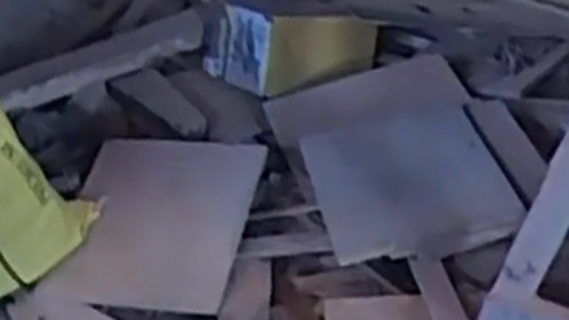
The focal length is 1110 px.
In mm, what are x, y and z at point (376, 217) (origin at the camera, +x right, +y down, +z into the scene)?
(142, 89, 1735)

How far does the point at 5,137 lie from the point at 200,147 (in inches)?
16.59

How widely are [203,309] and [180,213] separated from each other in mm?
207

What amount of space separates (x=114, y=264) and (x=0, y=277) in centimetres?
18.3

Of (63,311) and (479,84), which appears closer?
(63,311)

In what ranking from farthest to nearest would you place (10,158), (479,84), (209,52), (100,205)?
(209,52), (479,84), (100,205), (10,158)

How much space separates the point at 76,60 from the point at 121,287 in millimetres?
729

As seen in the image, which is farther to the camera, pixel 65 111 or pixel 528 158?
pixel 65 111

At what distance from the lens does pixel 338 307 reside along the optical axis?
1.68m

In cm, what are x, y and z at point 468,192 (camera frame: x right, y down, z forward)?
(28.6, 5.0, 175.2)

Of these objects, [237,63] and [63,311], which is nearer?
[63,311]

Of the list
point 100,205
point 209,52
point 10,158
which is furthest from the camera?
point 209,52

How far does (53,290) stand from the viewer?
1799 millimetres

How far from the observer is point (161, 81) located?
2261mm

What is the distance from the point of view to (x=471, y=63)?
7.363 ft

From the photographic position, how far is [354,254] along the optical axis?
1.76 metres

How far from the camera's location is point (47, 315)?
5.857 feet

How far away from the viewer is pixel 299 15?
221.4 centimetres

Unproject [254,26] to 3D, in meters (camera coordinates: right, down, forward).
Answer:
(-0.059, -0.265, 2.205)

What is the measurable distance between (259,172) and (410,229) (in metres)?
0.38

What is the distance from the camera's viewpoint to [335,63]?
228.0 cm

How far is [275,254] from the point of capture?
1.86 meters

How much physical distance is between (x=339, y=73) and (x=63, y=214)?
72.2cm
